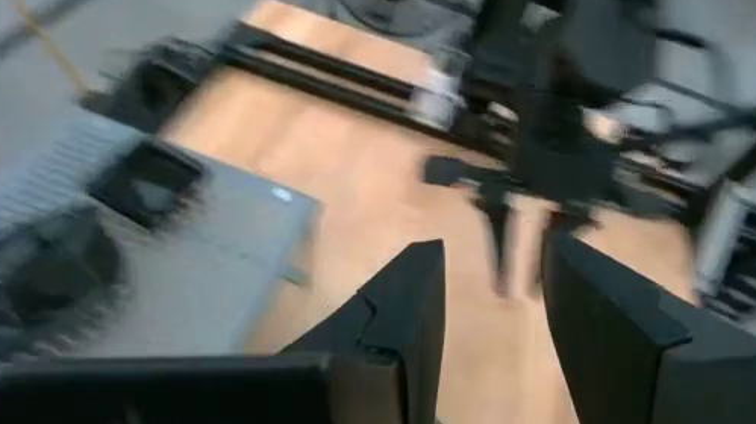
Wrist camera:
Operator: To blur out the square plate near (144,179) for privacy, which half of the image can stay sharp, left or right?
Robot: Right
Operator: To group a napkin with the square plate near (144,179), which side of the photo, right or left, should it be placed on?
Robot: Left
Operator: Looking at a transparency of this image from its reverse side, is the rounded plate near (44,261) to the right or left?
Robot: Right
